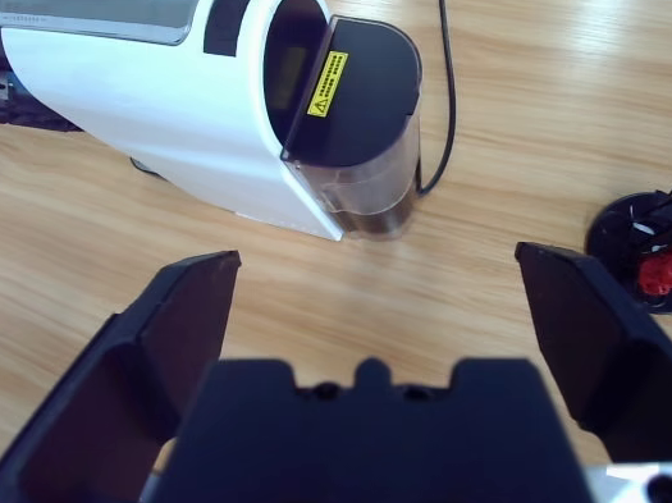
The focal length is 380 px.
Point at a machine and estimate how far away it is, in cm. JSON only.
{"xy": [144, 62], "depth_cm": 20.5}
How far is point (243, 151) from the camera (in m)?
0.236
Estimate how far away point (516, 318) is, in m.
0.348
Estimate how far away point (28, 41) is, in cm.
22.3
